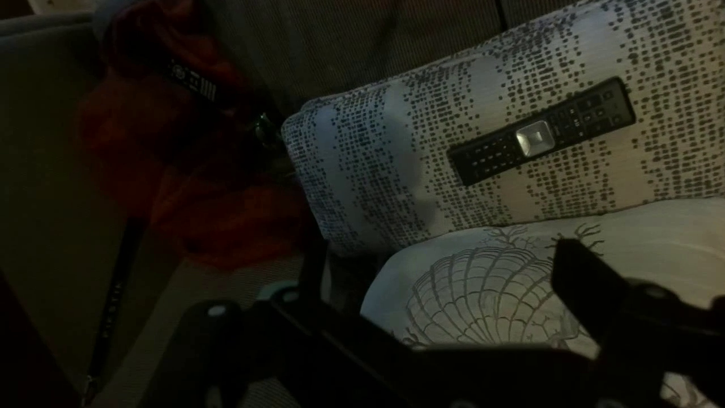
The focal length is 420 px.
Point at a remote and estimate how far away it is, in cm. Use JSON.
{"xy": [595, 112], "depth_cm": 43.6}
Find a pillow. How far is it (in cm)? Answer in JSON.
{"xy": [371, 136], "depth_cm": 57.7}
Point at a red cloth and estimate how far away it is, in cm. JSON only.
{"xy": [174, 156], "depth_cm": 85.6}
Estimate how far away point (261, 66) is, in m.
0.784
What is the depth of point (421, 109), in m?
0.533
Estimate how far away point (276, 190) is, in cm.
82.1
